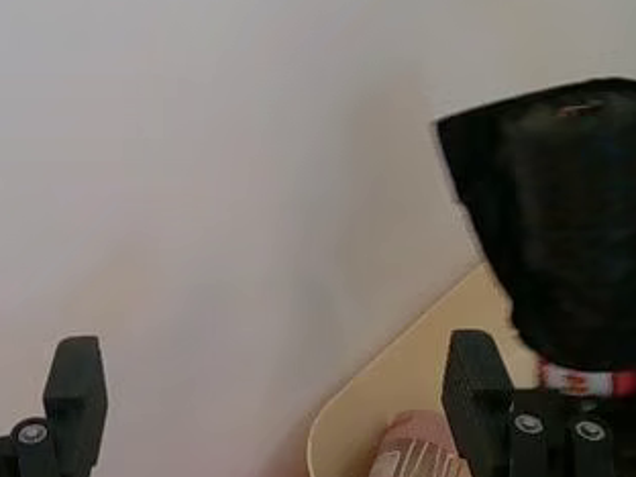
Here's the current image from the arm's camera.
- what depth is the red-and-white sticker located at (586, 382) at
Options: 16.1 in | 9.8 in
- 9.8 in
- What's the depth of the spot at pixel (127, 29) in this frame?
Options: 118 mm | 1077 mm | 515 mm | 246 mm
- 246 mm
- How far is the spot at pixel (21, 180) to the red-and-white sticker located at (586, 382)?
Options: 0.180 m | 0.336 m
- 0.180 m
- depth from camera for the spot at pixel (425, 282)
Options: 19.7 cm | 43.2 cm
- 43.2 cm
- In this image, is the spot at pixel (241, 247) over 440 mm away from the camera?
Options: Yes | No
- No
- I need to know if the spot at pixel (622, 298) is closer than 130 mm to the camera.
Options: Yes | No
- No
